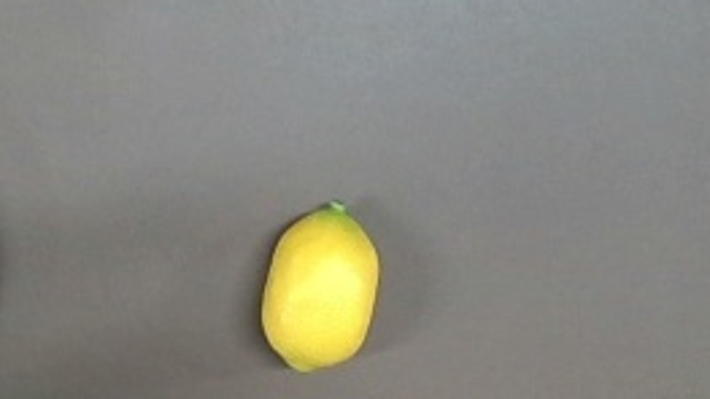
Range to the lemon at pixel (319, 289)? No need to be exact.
53 centimetres
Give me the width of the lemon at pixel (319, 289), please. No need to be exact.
6 centimetres
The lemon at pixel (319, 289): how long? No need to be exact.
9 centimetres
